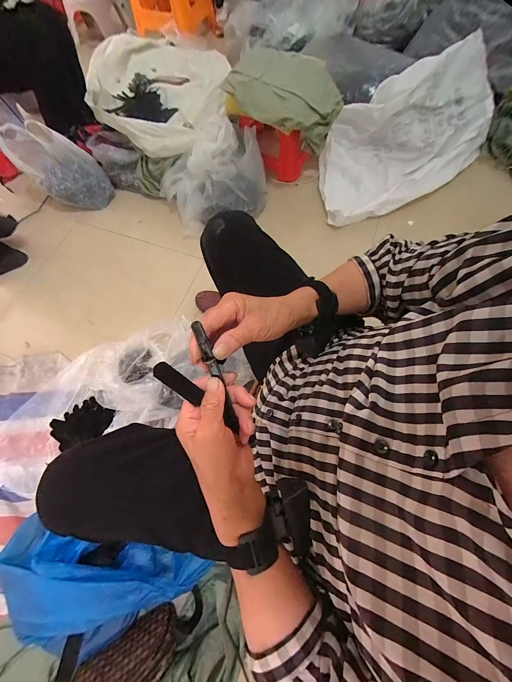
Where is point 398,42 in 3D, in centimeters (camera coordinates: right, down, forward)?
(70.7, -147.8, 129.3)

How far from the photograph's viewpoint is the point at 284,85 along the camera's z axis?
0.887 metres

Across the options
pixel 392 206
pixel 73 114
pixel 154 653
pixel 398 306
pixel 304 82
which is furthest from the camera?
pixel 73 114

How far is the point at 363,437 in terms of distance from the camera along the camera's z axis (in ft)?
0.726

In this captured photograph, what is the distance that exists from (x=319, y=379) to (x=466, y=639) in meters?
0.216

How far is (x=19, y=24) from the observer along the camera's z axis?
0.959 m

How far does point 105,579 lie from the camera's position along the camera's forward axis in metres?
0.595

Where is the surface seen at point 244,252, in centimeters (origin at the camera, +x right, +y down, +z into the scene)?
(-2.4, -17.4, 51.6)

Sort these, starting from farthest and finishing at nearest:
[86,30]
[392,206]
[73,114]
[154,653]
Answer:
[86,30], [73,114], [392,206], [154,653]

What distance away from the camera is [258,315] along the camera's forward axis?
11.17 inches

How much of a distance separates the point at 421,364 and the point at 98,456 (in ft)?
1.548

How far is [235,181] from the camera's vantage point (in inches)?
39.97

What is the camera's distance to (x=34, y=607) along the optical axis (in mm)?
568

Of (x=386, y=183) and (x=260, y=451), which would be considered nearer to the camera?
(x=260, y=451)

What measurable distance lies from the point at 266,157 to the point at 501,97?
1.027m

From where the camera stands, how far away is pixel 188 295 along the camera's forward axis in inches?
40.17

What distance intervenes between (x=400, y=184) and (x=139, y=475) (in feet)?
4.270

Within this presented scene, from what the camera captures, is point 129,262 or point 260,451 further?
point 129,262

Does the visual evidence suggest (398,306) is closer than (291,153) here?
Yes

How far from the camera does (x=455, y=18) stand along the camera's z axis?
3.036 feet

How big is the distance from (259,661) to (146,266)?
1.135 meters

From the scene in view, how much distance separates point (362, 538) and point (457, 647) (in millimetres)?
65

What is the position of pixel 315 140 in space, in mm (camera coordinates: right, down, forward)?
(230, -778, 1013)
